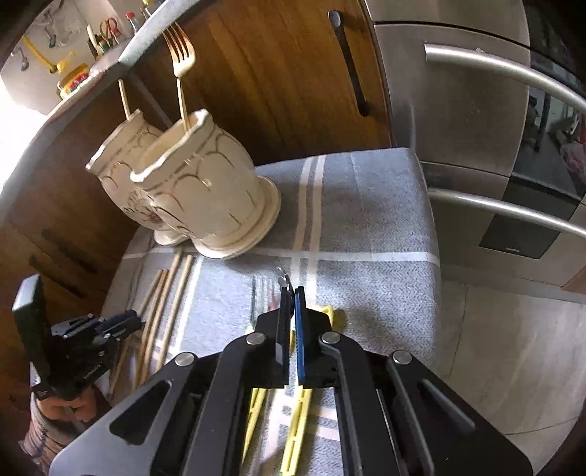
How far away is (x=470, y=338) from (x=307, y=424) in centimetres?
61.4

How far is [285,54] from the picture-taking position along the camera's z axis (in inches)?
8.85

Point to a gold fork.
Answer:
[180, 55]

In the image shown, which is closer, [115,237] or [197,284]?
[197,284]

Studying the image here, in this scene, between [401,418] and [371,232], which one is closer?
[401,418]

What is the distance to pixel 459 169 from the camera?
257mm

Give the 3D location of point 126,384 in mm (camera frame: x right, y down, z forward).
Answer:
(-196, 171, 172)

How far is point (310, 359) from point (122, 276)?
1.129 feet

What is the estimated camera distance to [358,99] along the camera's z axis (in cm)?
23.7

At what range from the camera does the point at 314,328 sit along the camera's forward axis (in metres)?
0.088

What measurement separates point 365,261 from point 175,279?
0.656 ft

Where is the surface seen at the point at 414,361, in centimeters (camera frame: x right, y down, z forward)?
(4.2, 4.1, 6.0)

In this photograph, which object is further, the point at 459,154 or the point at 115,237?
the point at 115,237

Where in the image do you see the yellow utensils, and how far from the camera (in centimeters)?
[297, 425], 11.3 centimeters

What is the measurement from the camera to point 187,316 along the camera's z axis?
0.644 feet

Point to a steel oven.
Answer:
[476, 128]

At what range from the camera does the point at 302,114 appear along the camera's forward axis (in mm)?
310

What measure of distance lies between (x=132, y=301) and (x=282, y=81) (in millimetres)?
372

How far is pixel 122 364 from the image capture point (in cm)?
19.0

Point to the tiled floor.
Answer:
(513, 348)

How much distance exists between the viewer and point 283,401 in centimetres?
12.5
